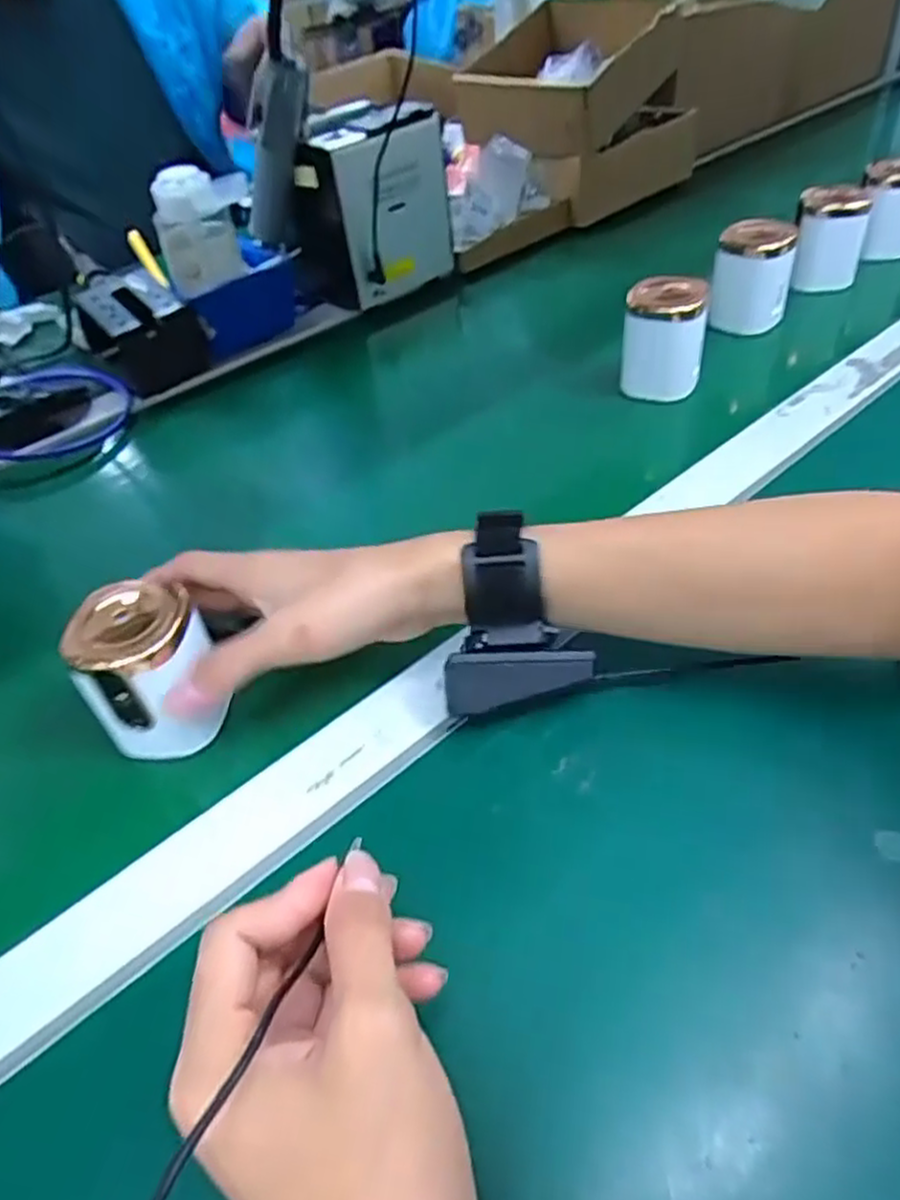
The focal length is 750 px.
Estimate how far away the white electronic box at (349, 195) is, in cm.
71.9
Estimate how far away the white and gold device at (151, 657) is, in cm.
36.2
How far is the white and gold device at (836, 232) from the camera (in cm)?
65.8
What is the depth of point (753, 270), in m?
0.573
